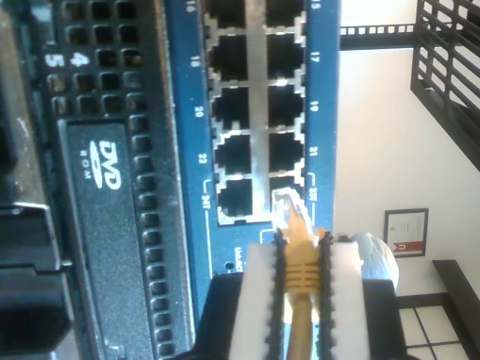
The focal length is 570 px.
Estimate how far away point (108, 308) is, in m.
0.163
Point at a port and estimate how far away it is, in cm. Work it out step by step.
Location: (286, 53)
Edges: (284, 35), (286, 77)
Apparent size = √((286 - 284)² + (77 - 35)²) = 42 px
Actual size ≈ 1.1 cm
Distance from the camera = focal length × actual size / apparent size = 570 × 1.1 / 42 = 14.9 cm
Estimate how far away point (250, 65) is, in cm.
15.0
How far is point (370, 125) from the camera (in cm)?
410.5
